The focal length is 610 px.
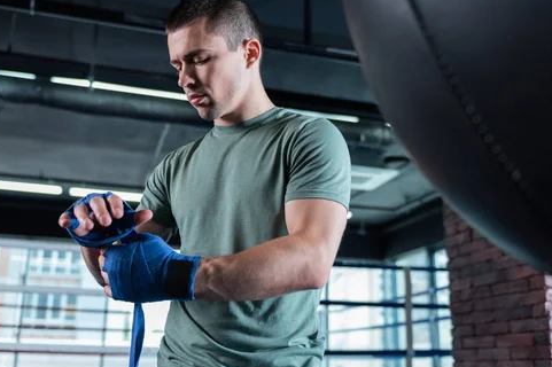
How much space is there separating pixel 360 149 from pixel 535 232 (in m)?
5.49

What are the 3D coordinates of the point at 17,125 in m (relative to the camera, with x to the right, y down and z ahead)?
(-2.44, -0.55, 5.76)

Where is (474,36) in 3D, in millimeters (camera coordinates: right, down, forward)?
(133, -99, 412)

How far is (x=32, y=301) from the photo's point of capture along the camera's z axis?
1554 centimetres

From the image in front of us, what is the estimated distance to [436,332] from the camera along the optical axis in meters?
6.15

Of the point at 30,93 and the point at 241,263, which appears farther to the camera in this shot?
the point at 30,93

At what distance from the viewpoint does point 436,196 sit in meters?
7.46

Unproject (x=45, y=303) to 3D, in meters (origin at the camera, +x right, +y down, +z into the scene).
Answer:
(-6.59, 3.43, 17.28)

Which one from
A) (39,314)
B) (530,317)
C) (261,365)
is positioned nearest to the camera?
(261,365)

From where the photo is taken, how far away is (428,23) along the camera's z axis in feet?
1.46

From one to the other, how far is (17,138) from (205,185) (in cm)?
565

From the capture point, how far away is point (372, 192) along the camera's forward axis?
7537 millimetres

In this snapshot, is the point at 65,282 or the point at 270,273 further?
the point at 65,282

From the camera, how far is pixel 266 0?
3602 mm

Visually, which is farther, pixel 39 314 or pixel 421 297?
pixel 39 314

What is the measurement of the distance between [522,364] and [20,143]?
520 cm

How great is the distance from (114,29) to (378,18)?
396 centimetres

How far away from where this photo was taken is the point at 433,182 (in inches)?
20.1

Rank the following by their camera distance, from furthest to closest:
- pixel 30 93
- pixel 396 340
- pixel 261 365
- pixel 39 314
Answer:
pixel 39 314 > pixel 396 340 > pixel 30 93 > pixel 261 365

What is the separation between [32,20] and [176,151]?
3392 mm

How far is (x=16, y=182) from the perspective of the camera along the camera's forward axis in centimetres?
728

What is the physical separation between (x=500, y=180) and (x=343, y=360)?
32.1 feet

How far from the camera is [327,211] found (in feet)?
2.72
